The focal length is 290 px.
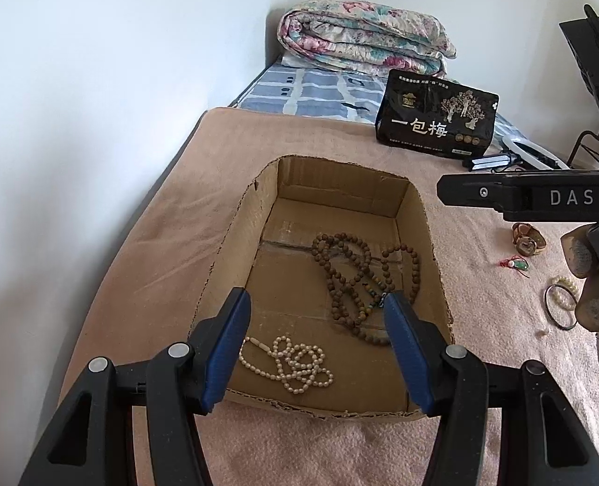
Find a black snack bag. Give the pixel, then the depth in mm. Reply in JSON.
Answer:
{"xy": [436, 121], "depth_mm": 458}

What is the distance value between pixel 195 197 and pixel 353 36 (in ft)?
3.185

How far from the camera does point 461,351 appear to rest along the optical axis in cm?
7.1

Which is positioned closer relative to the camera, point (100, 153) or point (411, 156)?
point (100, 153)

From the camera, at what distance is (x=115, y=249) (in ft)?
1.000

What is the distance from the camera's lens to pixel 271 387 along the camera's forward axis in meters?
0.201

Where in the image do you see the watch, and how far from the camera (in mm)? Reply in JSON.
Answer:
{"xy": [527, 240], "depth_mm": 316}

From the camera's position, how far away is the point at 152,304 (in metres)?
0.245

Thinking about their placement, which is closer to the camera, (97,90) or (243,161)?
(97,90)

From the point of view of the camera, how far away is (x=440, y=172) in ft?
1.500

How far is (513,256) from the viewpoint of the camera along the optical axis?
31.9cm

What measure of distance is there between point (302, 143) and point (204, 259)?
0.948 feet

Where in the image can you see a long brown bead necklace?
(347,273)

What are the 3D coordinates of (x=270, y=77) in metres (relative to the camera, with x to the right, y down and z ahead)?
(-0.109, -0.568, 0.877)

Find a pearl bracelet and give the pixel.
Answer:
[560, 301]

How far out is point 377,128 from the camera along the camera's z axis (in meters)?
0.506

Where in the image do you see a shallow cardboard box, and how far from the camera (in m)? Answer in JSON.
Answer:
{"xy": [421, 226], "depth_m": 0.267}

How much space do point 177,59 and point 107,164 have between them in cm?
22.1

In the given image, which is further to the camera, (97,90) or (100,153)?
(100,153)

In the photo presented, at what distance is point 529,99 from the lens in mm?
1294

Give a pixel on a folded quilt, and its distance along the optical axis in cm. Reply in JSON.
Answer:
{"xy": [361, 37], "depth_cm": 89.2}

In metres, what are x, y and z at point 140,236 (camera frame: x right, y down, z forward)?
(-0.185, -0.005, 0.300)

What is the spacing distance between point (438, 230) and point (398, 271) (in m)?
0.108
